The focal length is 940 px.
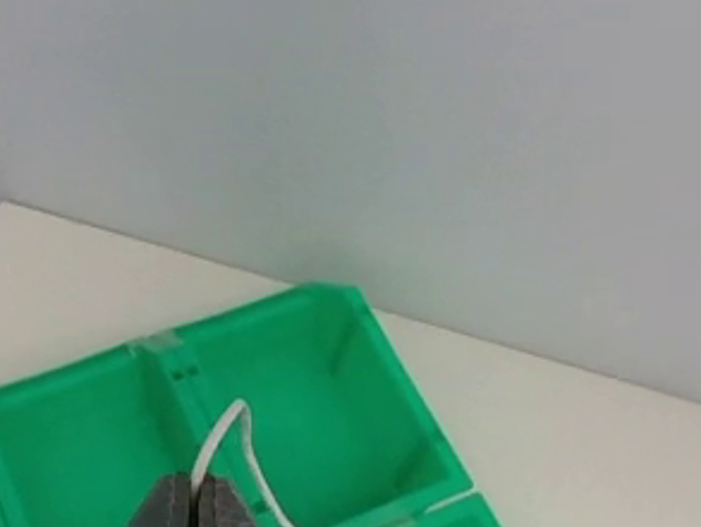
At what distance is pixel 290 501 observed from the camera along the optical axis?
22.42 inches

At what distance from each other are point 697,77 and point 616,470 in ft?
0.89

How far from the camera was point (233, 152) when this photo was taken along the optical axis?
0.58 m

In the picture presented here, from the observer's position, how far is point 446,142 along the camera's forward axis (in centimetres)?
54.2

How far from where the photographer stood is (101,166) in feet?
2.01

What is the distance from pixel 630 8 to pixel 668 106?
2.41 inches

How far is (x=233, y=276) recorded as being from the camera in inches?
26.12

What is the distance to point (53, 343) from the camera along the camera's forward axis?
1.982 feet

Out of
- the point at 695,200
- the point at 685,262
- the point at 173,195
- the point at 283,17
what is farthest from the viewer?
the point at 173,195

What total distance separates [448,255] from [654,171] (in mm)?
136

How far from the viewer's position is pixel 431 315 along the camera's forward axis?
667mm

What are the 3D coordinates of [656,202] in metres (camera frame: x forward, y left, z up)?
(0.546, -0.163, 0.031)

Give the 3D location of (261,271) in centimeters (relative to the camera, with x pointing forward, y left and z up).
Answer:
(66.8, 6.4, -0.6)

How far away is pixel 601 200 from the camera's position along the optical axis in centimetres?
55.3

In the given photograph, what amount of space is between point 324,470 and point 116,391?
140 millimetres

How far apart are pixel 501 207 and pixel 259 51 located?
0.548ft

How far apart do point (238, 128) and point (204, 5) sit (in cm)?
8.4

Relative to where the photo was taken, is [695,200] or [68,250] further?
[68,250]

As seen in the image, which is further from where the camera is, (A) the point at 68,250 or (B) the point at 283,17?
(A) the point at 68,250

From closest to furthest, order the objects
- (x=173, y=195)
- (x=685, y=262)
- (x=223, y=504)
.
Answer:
(x=223, y=504)
(x=685, y=262)
(x=173, y=195)

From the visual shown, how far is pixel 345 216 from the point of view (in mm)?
606

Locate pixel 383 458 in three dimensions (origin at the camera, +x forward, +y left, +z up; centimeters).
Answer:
(58.4, -2.0, -12.1)

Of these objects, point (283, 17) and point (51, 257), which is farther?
point (51, 257)
